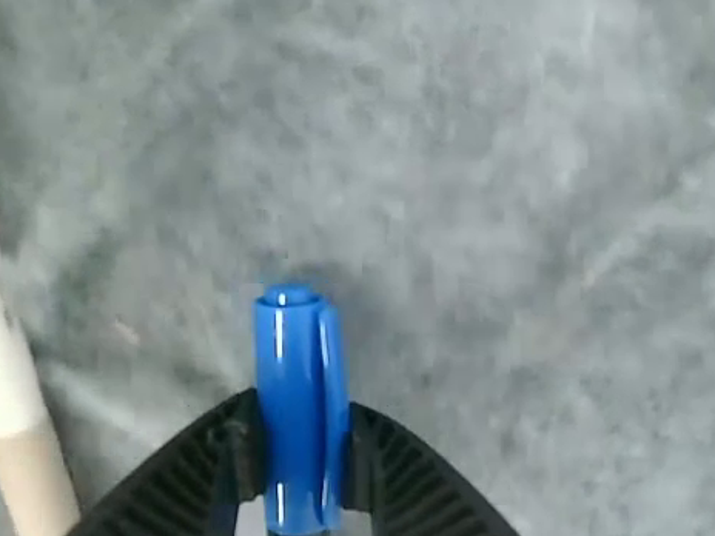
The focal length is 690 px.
Between the spot at 466,102 and the blue marker located at 295,385, how far is it?
a. 23 cm b. 5 cm c. 49 cm d. 11 cm
b
From this vantage point, how far off is the spot at 271,208?
a. 22 cm b. 43 cm c. 84 cm d. 11 cm
d
From the spot at 529,321, how far is the spot at 271,208?
a. 8 cm b. 5 cm
b
how far away is the blue marker located at 295,385 from the camera in this shot
a. 3 cm b. 11 cm c. 6 cm
b
Can you tell me whether the spot at 333,28 or the spot at 603,518 is closer to the camera?
a. the spot at 333,28 b. the spot at 603,518
a
Quick one: depth of the spot at 359,274?
a. 12 cm b. 16 cm c. 23 cm
a
What's the range from the camera to the spot at 130,48?
a. 5 cm b. 10 cm
b
